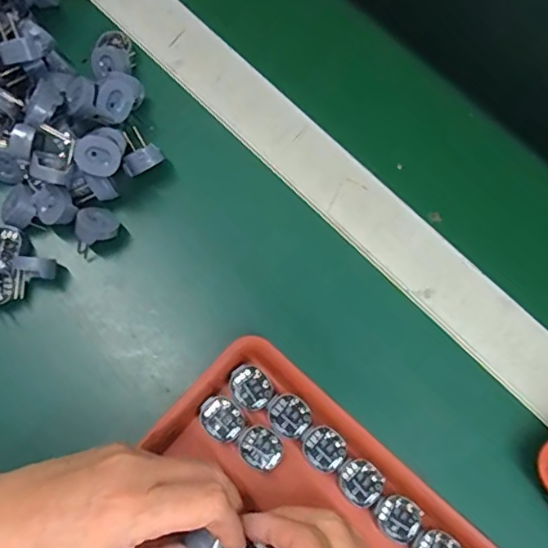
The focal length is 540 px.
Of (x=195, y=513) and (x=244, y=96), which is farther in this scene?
(x=244, y=96)

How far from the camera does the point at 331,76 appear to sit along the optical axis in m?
1.008

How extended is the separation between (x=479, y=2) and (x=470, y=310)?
0.704 meters

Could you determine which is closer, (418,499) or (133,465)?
(133,465)

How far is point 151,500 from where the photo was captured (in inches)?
10.13

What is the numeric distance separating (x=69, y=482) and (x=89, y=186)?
0.192 metres

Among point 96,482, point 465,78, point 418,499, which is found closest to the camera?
point 96,482

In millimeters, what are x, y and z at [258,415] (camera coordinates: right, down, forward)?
(-10, 90, 345)

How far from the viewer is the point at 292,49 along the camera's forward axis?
102.0 centimetres

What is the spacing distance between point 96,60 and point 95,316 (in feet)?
0.614

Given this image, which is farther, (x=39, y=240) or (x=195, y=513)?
(x=39, y=240)

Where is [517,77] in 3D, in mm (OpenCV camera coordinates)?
(414, -335, 919)

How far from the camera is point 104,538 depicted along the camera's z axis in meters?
0.249

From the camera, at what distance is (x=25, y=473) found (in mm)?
278

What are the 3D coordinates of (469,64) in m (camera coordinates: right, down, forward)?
(0.335, -0.359, 0.925)

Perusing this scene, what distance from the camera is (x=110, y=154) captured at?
0.348m

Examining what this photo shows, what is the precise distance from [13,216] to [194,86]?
16.5 centimetres

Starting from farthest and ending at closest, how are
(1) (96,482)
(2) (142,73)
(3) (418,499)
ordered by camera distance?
(2) (142,73) > (3) (418,499) > (1) (96,482)

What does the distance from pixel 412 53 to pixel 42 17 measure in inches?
27.38

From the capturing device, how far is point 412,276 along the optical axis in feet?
1.251

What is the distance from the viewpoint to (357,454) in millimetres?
337

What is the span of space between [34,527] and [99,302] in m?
0.155

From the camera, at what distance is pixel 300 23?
0.988 m
